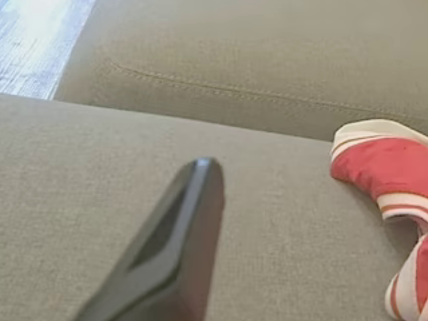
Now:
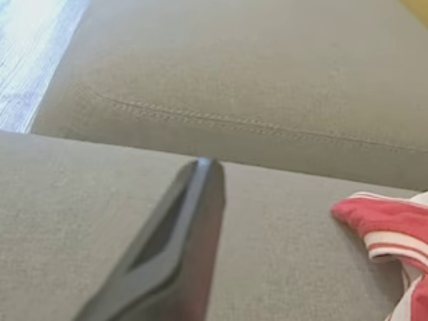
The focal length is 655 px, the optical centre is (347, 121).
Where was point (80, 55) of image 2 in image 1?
[100, 28]
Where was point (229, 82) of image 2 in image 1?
[245, 53]
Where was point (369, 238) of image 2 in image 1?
[383, 200]
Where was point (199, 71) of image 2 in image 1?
[216, 43]
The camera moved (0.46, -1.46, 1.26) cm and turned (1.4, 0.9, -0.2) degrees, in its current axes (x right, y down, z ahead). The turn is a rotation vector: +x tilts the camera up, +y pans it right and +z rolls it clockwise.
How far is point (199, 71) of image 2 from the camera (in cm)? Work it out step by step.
In image 1: (216, 43)
Lens distortion: small
Without the rotation = (216, 43) rotated by (-1.4, -0.9, 0.2) degrees = (206, 58)
Shift in y = 58 - 71 = -13 px
Pixels from centre = 58 - 121 = -63 px
Depth = (focal length * move down - pixels from centre * move ahead) / shift = (655 * (-1.46) - (-63) * 1.26) / (-13) = (-956.3 - (-79.38)) / (-13) = -876.92 / (-13) = 67.5 cm
